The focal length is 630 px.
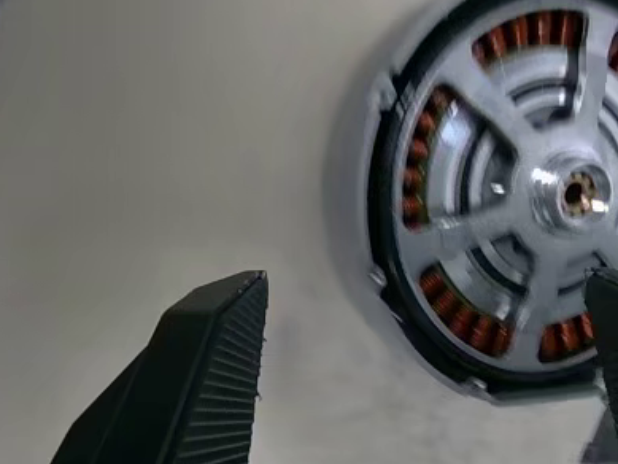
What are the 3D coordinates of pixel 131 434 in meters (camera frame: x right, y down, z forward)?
(-0.017, 0.020, 0.063)

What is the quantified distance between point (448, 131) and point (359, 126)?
2.0 centimetres

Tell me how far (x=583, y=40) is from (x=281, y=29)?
7.2 cm

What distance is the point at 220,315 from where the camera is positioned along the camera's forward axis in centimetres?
7.9

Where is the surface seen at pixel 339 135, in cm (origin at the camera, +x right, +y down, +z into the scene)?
(0.7, -2.2, 14.5)

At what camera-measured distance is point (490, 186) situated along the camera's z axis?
0.471 feet

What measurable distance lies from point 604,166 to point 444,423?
0.076m

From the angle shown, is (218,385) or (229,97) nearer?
(218,385)

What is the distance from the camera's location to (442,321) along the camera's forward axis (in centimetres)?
14.3

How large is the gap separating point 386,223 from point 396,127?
0.84 inches

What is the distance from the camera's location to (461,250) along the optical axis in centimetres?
14.1

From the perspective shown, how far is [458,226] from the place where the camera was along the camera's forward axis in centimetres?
14.1

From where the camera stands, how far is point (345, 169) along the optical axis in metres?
0.145

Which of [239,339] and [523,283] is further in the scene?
[523,283]

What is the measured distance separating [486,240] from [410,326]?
0.027 metres

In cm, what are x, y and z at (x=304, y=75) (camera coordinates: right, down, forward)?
(-0.1, -3.6, 14.4)

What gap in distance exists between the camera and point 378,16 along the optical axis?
0.146 meters

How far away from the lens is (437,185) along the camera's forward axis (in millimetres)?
141

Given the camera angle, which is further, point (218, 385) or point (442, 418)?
point (442, 418)

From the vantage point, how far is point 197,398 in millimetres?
67
